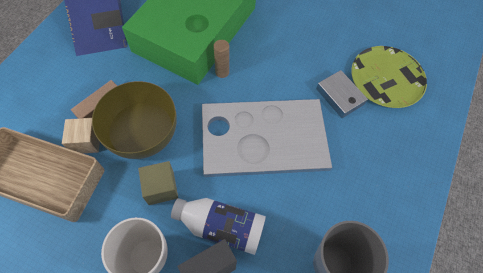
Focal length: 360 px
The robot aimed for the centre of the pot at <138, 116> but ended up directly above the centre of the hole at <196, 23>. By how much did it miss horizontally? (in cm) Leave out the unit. 19.9
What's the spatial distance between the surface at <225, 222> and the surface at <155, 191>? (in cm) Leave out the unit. 11.3
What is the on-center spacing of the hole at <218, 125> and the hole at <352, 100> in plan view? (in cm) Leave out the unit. 23.6
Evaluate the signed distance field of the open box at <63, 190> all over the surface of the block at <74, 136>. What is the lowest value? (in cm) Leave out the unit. 0.4
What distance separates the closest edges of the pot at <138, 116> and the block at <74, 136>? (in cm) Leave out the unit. 0.3
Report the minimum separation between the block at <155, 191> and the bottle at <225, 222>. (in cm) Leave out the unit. 0.9
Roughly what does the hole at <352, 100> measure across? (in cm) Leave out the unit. 1.4
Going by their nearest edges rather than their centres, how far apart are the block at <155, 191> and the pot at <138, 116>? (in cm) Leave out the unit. 2.2
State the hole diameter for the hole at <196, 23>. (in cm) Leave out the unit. 4.2
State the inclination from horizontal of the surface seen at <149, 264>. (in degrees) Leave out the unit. 0
